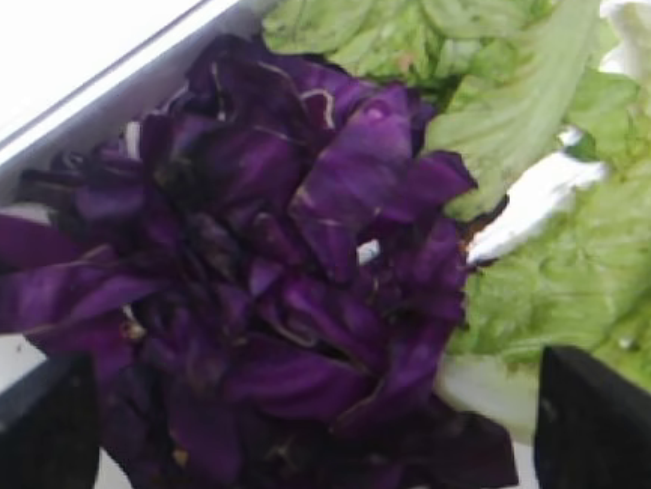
Is it more than 30 centimetres from the camera to pixel (152, 280)? Reply YES or NO. NO.
Find the distance between pixel (420, 194) and the camera. I need it in cm. A rough figure will do. Digits only. 17
Give an estimate of the distance between pixel (305, 83) and pixel (480, 15). I need it in cm. A rough figure will do. Digits only. 4
Say the depth of pixel (360, 477). I need it in cm. A rough figure will do. Digits only. 17
what depth is pixel (532, 340) at
I need it in cm. A rough figure will do. Digits only. 18
What depth would a depth sensor at the camera report for pixel (305, 83), in cm? A rough figure will do. Digits only. 17
